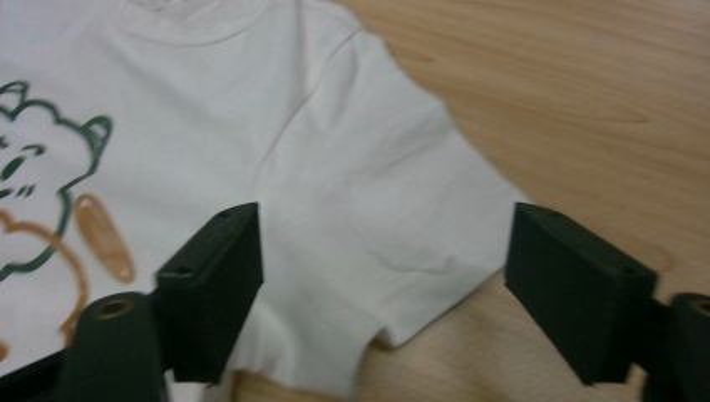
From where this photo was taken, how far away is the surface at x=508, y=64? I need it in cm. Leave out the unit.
17.8
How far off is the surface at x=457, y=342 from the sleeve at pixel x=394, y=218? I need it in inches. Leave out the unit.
2.0
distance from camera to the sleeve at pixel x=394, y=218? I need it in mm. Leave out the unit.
145
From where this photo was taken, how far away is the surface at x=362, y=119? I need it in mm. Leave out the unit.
168
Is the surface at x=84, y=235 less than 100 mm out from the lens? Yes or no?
No
